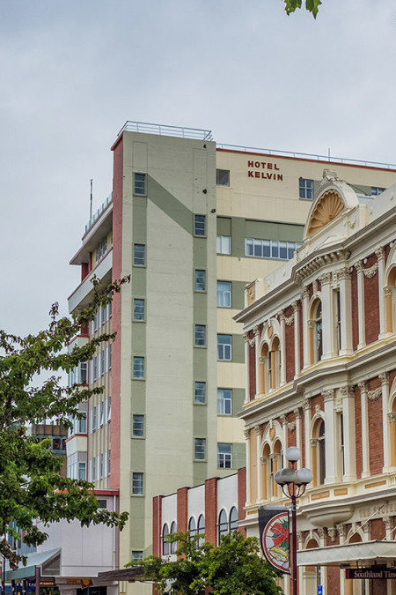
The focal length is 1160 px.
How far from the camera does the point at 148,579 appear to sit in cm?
4425

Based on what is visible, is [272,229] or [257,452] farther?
[272,229]

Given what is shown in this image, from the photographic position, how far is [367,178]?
7135cm

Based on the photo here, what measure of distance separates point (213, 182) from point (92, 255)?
13980 mm

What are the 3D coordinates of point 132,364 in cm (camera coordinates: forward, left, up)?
(6551, 368, -376)

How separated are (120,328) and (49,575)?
18.3m

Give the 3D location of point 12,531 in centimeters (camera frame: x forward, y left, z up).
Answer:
(1902, 300, -379)

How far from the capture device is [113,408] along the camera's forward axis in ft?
218

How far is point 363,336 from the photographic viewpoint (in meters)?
37.6

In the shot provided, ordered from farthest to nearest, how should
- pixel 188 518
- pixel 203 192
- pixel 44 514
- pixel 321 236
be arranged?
pixel 203 192 → pixel 188 518 → pixel 321 236 → pixel 44 514

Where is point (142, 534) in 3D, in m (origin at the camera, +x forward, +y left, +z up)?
(65.87, 3.14, -13.33)

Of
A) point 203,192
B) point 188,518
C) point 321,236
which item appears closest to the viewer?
point 321,236

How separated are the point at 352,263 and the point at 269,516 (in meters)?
11.5

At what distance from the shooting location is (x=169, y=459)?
65.7m

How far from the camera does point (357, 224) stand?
126 feet

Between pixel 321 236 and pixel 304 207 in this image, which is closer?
pixel 321 236

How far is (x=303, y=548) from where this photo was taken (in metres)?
41.7

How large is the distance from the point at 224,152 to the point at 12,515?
5261 centimetres

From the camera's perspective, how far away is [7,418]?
1918 centimetres

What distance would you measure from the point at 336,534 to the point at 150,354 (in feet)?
94.0

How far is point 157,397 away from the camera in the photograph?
6584 centimetres

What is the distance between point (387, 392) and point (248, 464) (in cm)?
1319

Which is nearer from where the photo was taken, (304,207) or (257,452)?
(257,452)
